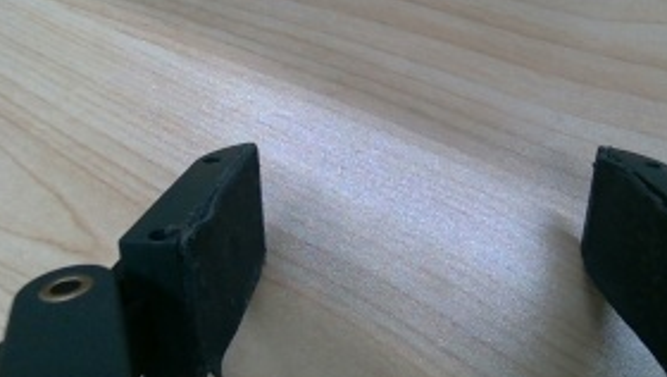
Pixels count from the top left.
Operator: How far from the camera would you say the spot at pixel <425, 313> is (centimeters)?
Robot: 10.0 cm
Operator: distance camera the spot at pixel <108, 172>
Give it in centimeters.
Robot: 12.0 cm
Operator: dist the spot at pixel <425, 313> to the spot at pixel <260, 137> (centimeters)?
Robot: 5.4 cm
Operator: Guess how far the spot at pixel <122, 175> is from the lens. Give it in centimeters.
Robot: 11.9 cm
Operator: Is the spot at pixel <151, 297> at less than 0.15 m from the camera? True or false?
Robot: true
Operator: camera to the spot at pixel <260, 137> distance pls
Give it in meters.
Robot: 0.121 m
